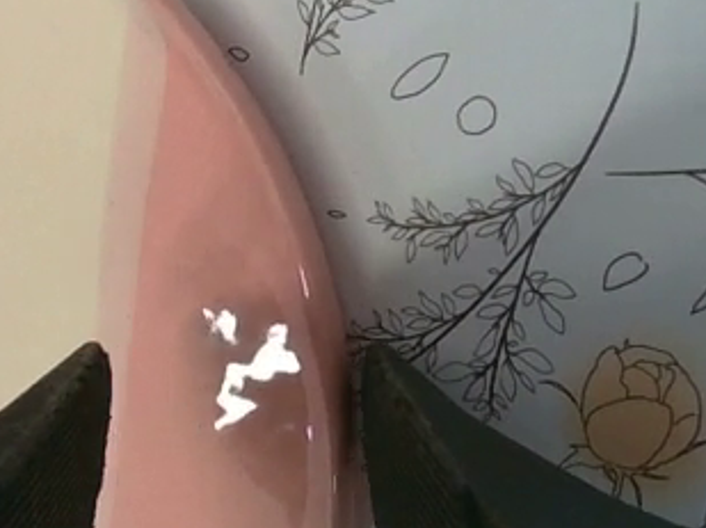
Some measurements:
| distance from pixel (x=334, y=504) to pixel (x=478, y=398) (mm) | 32 |
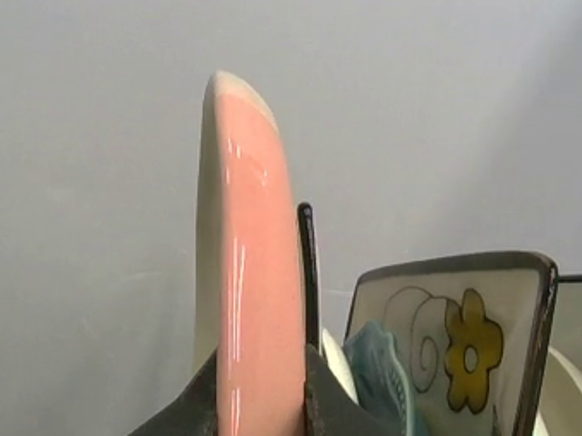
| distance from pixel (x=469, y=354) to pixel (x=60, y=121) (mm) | 265 |
